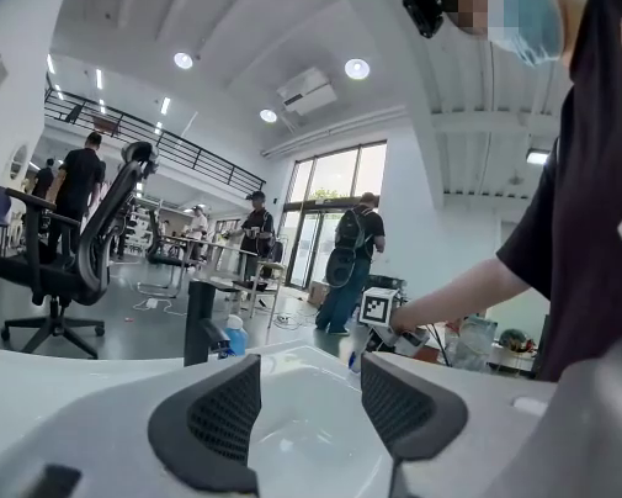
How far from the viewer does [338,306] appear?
79.56 inches

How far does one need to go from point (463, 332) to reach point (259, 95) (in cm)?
741.5

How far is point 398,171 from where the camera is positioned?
12.556 ft

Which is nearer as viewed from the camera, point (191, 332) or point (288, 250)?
point (191, 332)

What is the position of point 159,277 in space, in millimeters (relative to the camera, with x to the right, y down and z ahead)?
(-2462, 429, 2523)

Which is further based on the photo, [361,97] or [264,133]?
[264,133]

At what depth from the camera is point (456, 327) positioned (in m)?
2.122

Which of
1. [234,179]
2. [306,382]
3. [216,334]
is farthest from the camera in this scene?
[234,179]

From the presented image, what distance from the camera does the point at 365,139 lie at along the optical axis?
15.797ft

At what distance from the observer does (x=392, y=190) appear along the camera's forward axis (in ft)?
12.588

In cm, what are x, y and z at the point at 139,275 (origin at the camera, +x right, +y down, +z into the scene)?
(-263.6, 35.8, 226.1)

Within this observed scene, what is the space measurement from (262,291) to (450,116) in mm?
2679

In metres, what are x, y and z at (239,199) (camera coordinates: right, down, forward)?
(-2.408, -1.712, 6.043)

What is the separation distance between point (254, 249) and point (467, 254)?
347.6 centimetres

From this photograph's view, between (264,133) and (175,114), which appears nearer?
(175,114)

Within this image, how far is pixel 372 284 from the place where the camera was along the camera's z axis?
2.972 m

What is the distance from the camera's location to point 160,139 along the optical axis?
4173 millimetres

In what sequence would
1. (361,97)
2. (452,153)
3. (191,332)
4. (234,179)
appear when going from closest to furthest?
(191,332)
(452,153)
(361,97)
(234,179)

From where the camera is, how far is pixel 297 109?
189.09 inches

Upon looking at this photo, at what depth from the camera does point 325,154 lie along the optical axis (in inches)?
227.96

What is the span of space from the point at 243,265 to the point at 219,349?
2116 millimetres

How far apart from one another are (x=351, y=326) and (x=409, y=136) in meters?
4.388

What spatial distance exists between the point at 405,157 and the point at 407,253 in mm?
2230
